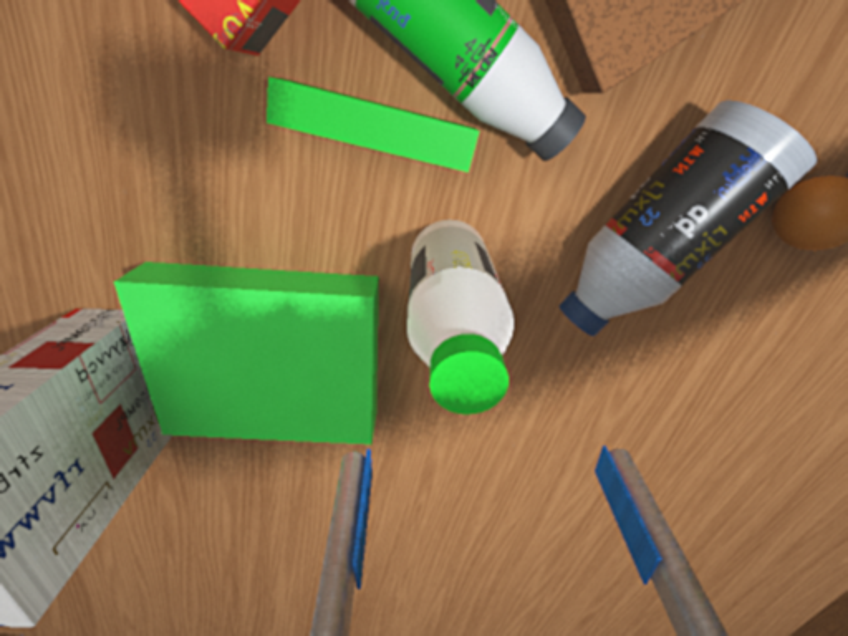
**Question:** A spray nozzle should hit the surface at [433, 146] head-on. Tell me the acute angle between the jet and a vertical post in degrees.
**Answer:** 0

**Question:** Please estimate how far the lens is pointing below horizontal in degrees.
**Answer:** 61

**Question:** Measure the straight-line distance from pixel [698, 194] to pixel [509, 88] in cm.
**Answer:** 11.0

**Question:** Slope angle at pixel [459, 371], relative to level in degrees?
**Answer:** 0

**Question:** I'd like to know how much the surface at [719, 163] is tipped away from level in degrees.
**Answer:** 44

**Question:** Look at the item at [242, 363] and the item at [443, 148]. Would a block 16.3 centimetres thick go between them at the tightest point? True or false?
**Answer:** false

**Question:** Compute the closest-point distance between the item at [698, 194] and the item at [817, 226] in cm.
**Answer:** 2.1

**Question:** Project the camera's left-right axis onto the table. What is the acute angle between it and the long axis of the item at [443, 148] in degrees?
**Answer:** 13

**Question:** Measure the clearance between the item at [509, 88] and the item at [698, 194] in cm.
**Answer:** 5.4

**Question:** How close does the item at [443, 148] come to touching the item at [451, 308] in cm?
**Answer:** 3.4

